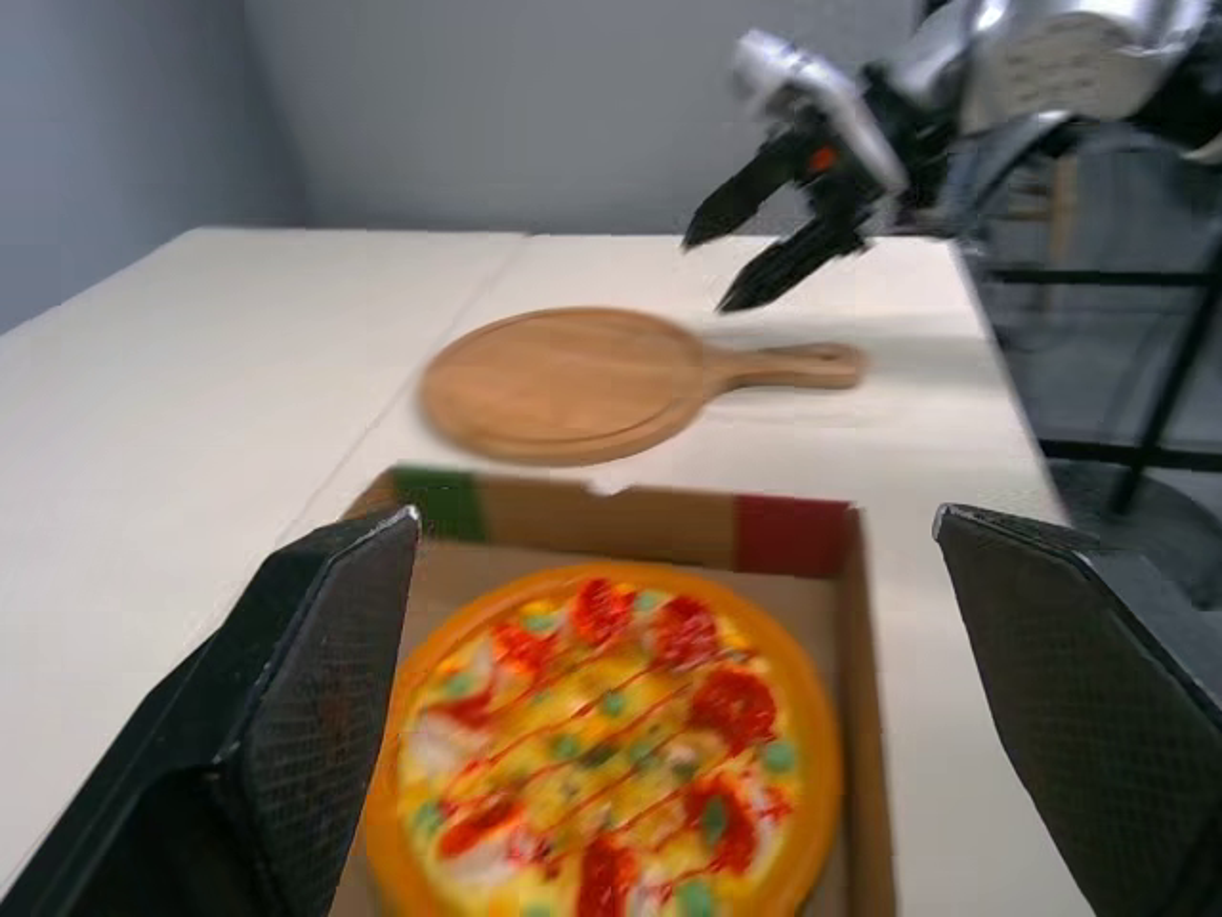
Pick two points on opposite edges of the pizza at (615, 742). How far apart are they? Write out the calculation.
True size ≈ 14.9 cm
Edges: (394, 742), (812, 742)
Size in the image = 812 - 394 = 418 px
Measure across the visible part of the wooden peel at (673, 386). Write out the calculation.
True size ≈ 28.0 cm
Edges: (421, 386), (850, 386)
Size in the image = 850 - 421 = 429 px
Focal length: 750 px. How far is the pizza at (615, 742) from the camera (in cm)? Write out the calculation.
Distance from the camera = focal length * true size / size in the image = 750 * 14.9 / 418 = 26.7 cm
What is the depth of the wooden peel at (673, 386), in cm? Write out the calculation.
Distance from the camera = focal length * true size / size in the image = 750 * 28.0 / 429 = 49.0 cm
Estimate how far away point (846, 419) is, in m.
0.449
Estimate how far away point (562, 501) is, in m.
0.353
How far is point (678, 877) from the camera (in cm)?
22.7
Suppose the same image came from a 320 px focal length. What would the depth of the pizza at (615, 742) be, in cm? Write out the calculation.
Distance from the camera = focal length * true size / size in the image = 320 * 14.9 / 418 = 11.4 cm
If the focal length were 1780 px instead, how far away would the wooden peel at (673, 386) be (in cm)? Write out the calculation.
Distance from the camera = focal length * true size / size in the image = 1780 * 28.0 / 429 = 116.2 cm
